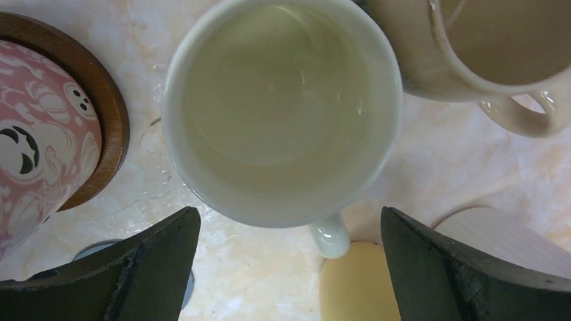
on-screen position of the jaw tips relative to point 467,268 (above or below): above
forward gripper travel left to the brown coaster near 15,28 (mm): 70
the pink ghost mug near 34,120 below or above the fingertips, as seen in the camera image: above
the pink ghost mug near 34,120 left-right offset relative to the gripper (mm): left 96
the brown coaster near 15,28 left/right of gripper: left
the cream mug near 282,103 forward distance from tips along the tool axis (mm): 79
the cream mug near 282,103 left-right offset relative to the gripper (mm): left 4
